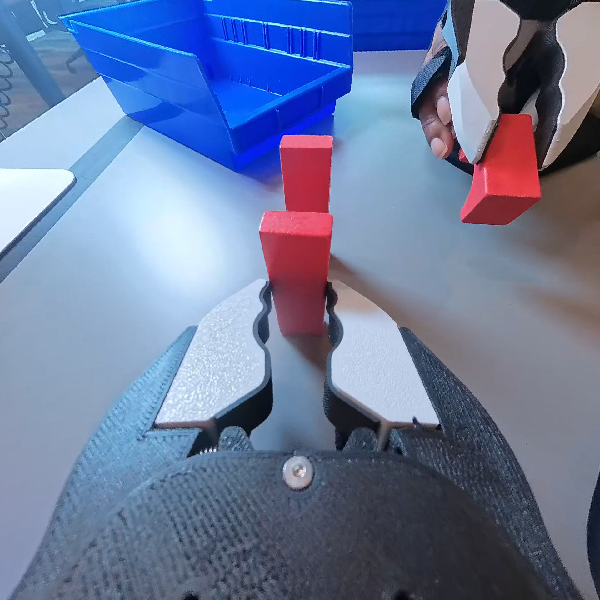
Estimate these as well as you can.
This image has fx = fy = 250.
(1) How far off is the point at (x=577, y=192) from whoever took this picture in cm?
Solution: Around 24.4 centimetres.
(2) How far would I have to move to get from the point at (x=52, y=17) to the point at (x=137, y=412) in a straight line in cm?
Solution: Around 448.2 centimetres.
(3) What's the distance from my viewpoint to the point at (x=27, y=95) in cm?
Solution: Around 240.5 centimetres.
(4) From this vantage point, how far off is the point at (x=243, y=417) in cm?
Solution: Around 6.9 centimetres.
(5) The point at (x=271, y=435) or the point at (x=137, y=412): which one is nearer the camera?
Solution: The point at (x=137, y=412).
